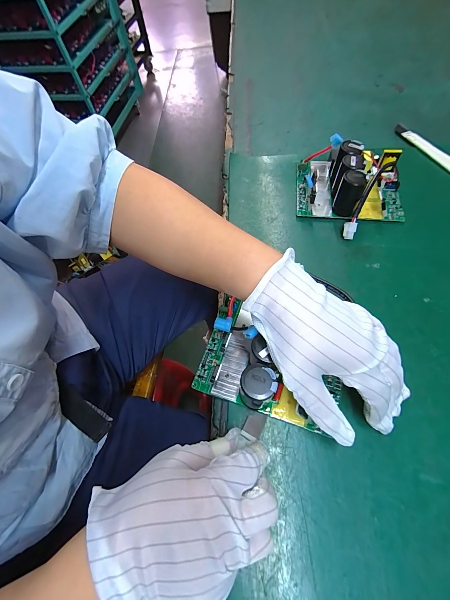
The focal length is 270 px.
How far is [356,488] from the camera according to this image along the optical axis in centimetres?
22.5

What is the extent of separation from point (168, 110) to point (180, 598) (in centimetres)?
247.8

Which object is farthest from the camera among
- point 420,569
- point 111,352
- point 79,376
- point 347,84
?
point 347,84

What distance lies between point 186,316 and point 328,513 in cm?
31.9

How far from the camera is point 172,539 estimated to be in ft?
0.544

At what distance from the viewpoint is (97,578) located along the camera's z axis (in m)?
0.160

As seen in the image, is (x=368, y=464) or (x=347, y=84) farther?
(x=347, y=84)

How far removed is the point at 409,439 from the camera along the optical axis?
239 mm

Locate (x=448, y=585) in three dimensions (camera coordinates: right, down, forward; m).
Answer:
(0.159, 0.204, 0.193)

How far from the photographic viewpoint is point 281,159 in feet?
1.453

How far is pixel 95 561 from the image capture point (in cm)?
16.4

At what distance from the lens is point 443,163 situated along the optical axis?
15.86 inches

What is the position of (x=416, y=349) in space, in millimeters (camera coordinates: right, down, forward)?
(197, 51, 278)

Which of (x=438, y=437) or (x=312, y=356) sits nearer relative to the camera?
(x=312, y=356)

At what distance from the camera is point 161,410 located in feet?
1.447

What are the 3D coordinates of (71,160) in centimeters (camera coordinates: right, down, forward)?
(-12.0, -10.9, 21.1)

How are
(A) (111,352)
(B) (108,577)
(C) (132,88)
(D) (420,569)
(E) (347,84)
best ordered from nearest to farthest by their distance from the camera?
(B) (108,577), (D) (420,569), (A) (111,352), (E) (347,84), (C) (132,88)

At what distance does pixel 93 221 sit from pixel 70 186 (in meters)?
0.048

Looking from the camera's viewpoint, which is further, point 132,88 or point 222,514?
point 132,88

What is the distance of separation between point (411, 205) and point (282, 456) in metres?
0.364

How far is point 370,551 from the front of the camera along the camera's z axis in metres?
0.205

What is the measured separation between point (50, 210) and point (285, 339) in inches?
8.21

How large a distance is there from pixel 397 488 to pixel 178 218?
11.42 inches
